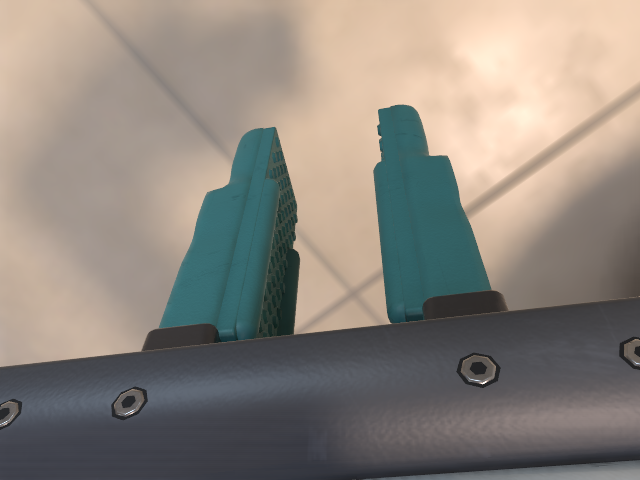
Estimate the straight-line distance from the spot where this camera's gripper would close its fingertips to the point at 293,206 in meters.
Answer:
0.02

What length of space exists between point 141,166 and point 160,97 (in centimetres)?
4.7

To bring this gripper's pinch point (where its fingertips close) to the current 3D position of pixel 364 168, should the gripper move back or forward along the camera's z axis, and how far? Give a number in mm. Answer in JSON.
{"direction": "forward", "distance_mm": 177}

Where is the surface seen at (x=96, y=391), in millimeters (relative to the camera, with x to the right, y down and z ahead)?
(-29, 20, 69)

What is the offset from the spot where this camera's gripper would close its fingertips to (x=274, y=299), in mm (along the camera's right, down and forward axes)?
(-14, 36, -37)

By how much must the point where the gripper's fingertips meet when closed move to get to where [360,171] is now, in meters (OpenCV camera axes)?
(0.021, -0.020, 0.178)

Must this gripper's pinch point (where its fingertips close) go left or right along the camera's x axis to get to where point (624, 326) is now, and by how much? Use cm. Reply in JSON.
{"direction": "right", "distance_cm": 3.1}

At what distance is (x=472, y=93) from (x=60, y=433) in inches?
11.48

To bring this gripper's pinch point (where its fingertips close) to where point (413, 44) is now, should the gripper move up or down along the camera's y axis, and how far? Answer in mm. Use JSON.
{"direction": "up", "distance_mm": 89}

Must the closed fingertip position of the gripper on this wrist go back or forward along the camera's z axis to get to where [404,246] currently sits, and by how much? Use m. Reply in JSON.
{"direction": "back", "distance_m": 0.057}

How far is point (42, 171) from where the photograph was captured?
34.8 centimetres

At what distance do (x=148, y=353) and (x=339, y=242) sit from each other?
10.96 inches

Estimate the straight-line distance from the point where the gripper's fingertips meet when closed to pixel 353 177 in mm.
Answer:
181

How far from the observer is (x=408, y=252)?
3.69 inches

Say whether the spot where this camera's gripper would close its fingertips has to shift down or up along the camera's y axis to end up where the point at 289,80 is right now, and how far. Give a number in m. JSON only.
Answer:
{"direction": "up", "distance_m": 0.072}

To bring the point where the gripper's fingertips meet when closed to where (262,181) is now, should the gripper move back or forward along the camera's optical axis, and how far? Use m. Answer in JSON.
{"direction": "back", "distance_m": 0.029}

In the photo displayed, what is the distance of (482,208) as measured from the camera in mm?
331

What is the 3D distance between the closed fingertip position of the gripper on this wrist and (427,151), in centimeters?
3.5

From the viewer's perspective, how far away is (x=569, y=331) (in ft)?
0.20

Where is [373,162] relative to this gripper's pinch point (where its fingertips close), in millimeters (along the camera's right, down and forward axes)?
(29, -25, 175)
